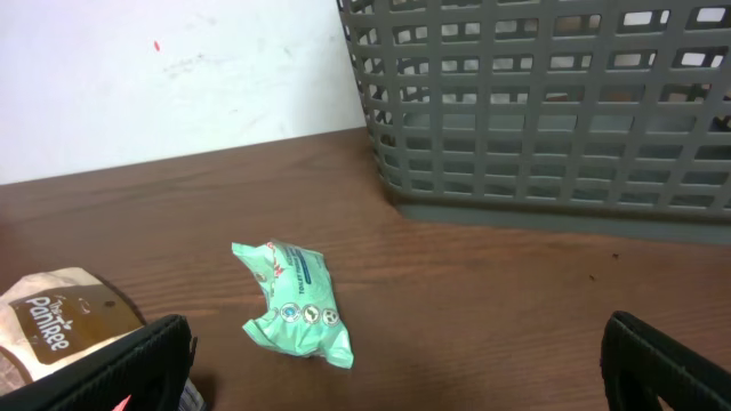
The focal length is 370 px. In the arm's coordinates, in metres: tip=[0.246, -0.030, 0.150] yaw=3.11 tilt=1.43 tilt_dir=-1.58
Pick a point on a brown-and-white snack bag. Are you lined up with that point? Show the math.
Brown-and-white snack bag: pixel (56, 325)
Spot straight below the gripper: below the image
Gap right in the image ≈ -0.248 m
Gap up in the image ≈ 0.116 m
Image right, in the arm's axes = (cos(yaw), sin(yaw)) = (cos(3.11), sin(3.11)) = (-1.000, 0.032)
Image up, in the arm's axes = (-sin(yaw), cos(yaw)) = (-0.032, -1.000)
Move = gap right × image right + gap up × image up = -0.248 × (-1.000, 0.032) + 0.116 × (-0.032, -1.000) = (0.244, -0.124) m
New position = tip + move = (0.246, -0.030) + (0.244, -0.124) = (0.490, -0.154) m
Length of the move = √(0.244² + (-0.124)²) = 0.274 m
Lined up (within 0.02 m)? 0.274 ≥ 0.02, so no
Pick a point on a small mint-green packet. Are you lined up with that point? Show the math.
Small mint-green packet: pixel (295, 301)
Spot straight below the gripper: below the image
Gap right in the image ≈ -0.065 m
Gap up in the image ≈ 0.120 m
Image right, in the arm's axes = (cos(yaw), sin(yaw)) = (cos(3.11), sin(3.11)) = (-1.000, 0.032)
Image up, in the arm's axes = (-sin(yaw), cos(yaw)) = (-0.032, -1.000)
Move = gap right × image right + gap up × image up = -0.065 × (-1.000, 0.032) + 0.120 × (-0.032, -1.000) = (0.061, -0.122) m
New position = tip + move = (0.246, -0.030) + (0.061, -0.122) = (0.307, -0.152) m
Length of the move = √(0.061² + (-0.122)²) = 0.136 m
Lined up (within 0.02 m)? 0.136 ≥ 0.02, so no
